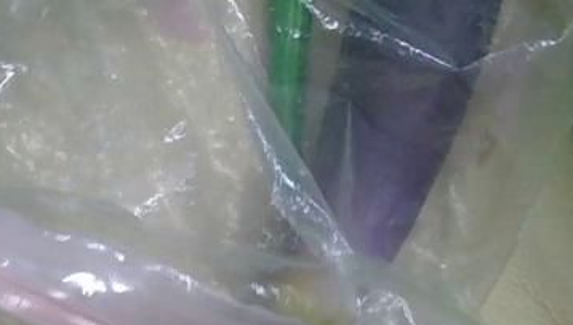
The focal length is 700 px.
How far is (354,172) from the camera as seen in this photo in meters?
0.232

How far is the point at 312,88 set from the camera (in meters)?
0.231

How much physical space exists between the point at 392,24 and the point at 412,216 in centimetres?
6.5

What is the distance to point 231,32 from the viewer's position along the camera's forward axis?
0.227 meters

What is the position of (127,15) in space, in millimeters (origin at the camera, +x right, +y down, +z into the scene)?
(-50, -46, 219)

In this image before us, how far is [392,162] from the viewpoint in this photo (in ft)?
0.776

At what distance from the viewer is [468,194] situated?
24.9 cm

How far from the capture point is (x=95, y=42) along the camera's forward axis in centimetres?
21.5

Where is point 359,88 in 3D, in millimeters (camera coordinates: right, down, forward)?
(24, -24, 235)

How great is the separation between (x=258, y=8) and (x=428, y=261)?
10.3 cm

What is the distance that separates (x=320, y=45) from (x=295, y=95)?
0.019m

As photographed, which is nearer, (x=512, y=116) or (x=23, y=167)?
(x=23, y=167)

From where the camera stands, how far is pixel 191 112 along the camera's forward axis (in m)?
0.220

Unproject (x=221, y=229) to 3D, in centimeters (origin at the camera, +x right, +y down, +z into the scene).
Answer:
(-2.0, 2.1, 21.6)

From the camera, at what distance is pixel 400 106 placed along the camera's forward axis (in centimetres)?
23.9

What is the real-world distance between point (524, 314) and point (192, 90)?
14.2cm

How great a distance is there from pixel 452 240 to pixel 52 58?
146 millimetres

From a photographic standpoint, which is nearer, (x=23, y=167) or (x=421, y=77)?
(x=23, y=167)

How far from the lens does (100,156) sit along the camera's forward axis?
21.1 cm
